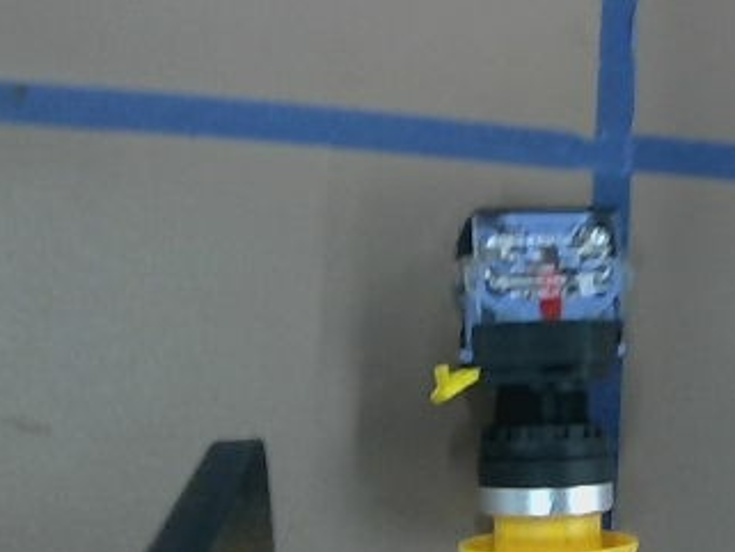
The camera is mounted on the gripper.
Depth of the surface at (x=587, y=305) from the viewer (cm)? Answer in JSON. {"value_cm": 22.8}
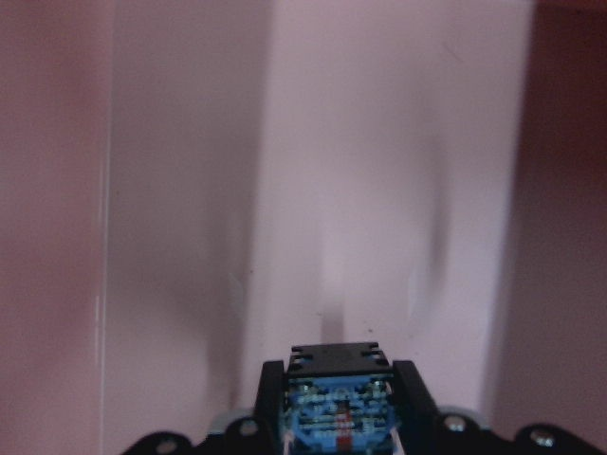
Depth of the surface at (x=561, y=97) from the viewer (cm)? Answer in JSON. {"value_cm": 16.7}
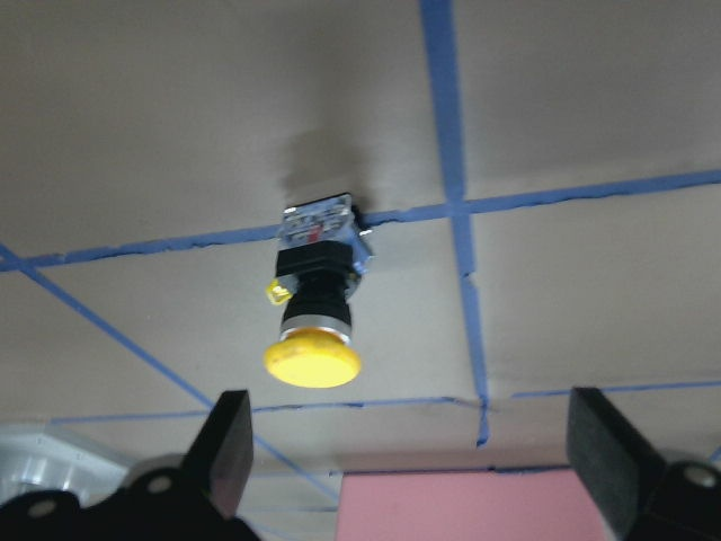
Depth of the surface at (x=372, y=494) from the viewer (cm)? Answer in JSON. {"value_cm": 64.2}
